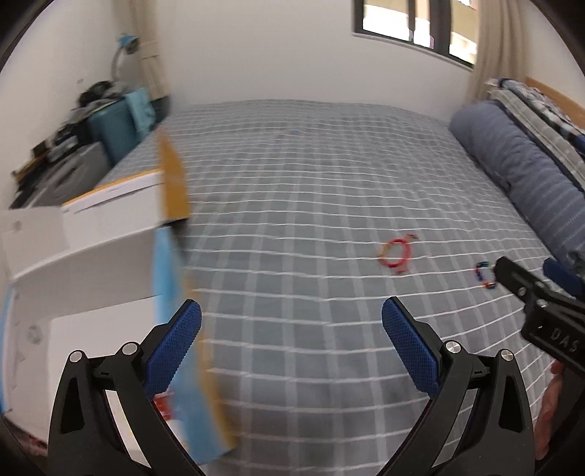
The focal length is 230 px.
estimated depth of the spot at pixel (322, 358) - 0.233 m
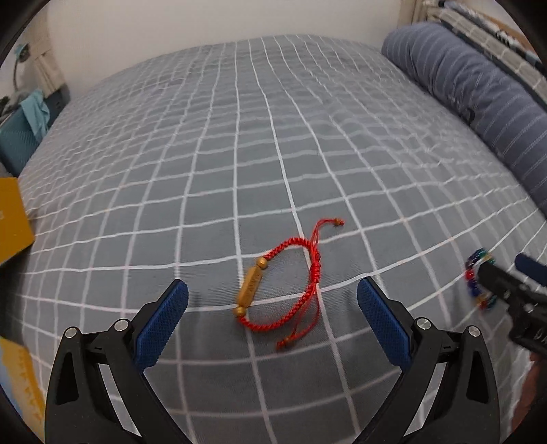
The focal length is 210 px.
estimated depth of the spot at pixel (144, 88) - 0.448 m
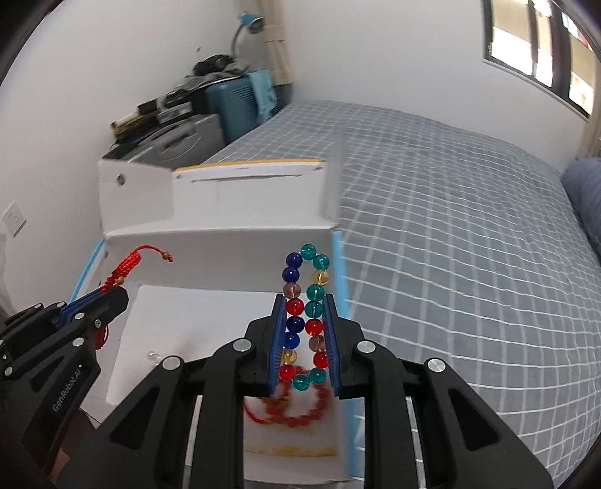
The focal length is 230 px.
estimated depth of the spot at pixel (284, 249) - 0.261 m
